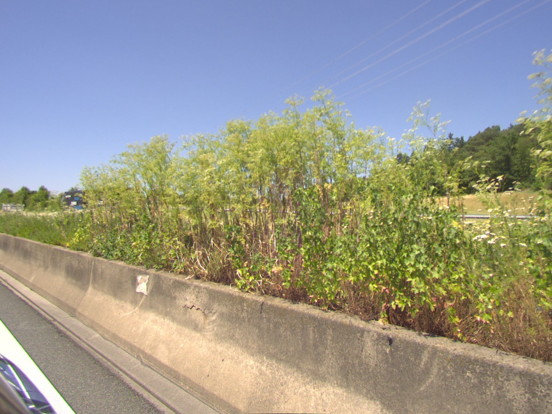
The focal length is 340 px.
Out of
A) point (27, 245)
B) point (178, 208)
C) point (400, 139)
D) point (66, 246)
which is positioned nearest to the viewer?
point (400, 139)

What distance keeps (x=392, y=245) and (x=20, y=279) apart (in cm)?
812

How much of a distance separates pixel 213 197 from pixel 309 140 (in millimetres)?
1152

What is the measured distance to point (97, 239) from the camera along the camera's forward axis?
5.47 m

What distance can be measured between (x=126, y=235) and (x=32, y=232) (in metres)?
5.12

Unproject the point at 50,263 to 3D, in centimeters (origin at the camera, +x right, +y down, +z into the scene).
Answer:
(-433, 105, 680)

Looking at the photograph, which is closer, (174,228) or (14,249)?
(174,228)

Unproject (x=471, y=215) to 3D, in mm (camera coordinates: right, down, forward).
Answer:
(1156, 49, 1988)

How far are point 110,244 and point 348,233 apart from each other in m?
3.73

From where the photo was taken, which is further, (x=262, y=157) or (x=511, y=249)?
(x=262, y=157)

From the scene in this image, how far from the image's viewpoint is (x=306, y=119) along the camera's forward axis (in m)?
3.49

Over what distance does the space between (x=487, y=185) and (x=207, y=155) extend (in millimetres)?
2678

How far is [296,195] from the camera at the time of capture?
11.9ft

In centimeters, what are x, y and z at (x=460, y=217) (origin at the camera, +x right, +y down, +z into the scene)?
(111, 6, 202)

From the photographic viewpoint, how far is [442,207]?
2268 millimetres

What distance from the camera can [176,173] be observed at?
164 inches

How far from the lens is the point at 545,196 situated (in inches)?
102

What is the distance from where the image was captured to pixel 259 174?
3.46 meters

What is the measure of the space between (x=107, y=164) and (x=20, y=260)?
14.9ft

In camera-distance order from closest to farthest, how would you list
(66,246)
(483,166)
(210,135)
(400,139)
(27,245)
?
(483,166) → (400,139) → (210,135) → (66,246) → (27,245)

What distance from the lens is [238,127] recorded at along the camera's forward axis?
4469 millimetres

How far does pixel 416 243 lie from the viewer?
3638 millimetres

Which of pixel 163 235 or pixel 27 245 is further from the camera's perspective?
pixel 27 245
